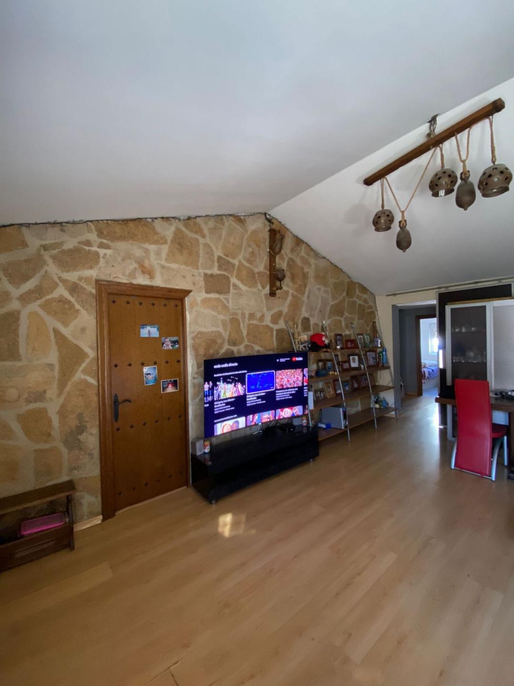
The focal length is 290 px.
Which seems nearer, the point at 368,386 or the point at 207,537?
the point at 207,537

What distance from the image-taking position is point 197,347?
2.86m

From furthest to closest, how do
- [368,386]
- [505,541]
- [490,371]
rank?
[368,386] > [490,371] > [505,541]

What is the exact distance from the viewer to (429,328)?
8609 mm

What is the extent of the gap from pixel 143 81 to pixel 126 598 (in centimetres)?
250

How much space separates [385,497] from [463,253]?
9.52 feet

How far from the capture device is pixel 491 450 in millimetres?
2971

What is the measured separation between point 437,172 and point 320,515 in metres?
2.66

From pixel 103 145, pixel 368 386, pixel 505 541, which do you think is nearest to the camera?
pixel 103 145

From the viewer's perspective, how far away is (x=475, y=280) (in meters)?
3.98

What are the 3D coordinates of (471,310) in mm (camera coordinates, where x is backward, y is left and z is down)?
(-3850, -2876, -430)

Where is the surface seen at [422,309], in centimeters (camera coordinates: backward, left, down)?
(-647, -372, -75)

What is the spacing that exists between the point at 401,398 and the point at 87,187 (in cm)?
634

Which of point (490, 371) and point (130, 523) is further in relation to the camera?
point (490, 371)

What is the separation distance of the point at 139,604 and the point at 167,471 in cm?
118

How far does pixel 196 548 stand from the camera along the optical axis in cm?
201

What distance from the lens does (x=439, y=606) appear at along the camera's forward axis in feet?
5.03

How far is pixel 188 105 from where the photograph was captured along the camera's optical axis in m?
1.24

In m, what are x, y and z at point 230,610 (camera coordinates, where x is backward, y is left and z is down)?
(-1.54, 0.14, 1.43)

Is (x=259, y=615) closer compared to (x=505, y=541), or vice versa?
(x=259, y=615)

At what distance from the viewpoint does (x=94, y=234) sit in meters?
2.30

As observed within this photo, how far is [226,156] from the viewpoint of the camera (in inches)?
70.1

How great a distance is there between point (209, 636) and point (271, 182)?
3.02 meters
